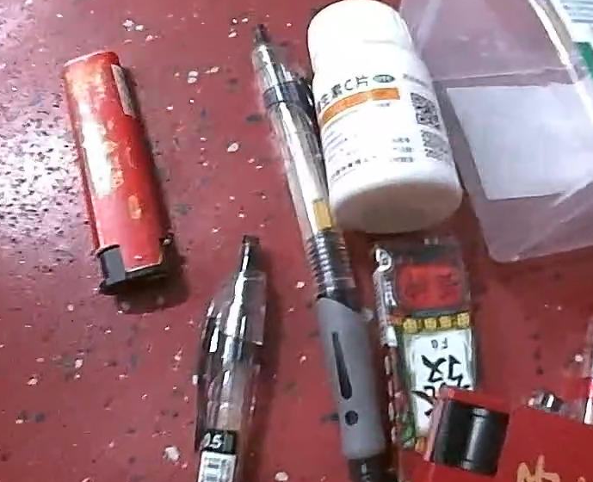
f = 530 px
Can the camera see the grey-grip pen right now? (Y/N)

Y

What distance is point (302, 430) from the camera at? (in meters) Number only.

0.124

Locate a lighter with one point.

(119, 167)

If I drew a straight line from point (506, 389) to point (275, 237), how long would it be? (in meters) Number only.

0.073

